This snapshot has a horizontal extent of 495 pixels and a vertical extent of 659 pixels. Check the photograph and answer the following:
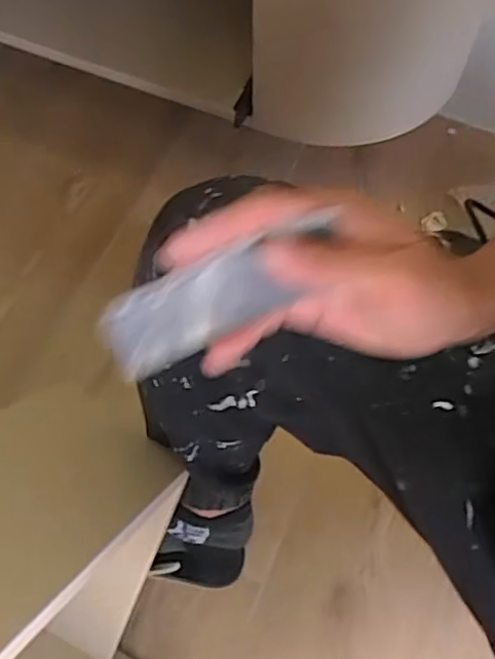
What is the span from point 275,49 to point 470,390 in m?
0.375

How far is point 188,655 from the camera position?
0.761m

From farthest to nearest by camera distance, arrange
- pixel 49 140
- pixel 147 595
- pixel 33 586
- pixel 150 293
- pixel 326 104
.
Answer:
pixel 49 140 > pixel 147 595 > pixel 326 104 > pixel 33 586 > pixel 150 293

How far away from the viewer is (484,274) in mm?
327

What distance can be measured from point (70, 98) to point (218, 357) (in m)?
0.905

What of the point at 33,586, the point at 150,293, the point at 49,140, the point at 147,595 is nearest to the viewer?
the point at 150,293

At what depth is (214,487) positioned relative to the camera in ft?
2.167

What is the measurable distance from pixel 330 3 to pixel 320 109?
0.138 metres

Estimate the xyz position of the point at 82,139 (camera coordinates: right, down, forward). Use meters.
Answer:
(-0.298, -0.347, 1.136)

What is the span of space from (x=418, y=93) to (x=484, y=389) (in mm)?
459

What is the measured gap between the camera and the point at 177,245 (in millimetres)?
275

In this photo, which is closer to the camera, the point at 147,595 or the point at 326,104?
the point at 326,104

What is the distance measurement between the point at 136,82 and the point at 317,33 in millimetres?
331

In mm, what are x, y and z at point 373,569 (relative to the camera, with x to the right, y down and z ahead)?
(153, 289, 809)

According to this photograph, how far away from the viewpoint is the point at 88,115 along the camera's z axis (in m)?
1.089

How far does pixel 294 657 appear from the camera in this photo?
2.526 feet

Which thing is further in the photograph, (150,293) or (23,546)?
(23,546)

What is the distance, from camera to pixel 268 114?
2.271 feet

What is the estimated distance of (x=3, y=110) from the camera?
1084mm

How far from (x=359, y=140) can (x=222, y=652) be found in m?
0.637

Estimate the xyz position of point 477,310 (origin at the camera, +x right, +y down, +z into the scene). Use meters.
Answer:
(0.112, -0.010, 0.316)

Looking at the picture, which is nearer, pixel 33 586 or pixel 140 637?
pixel 33 586

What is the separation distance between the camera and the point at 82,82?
1.029 metres
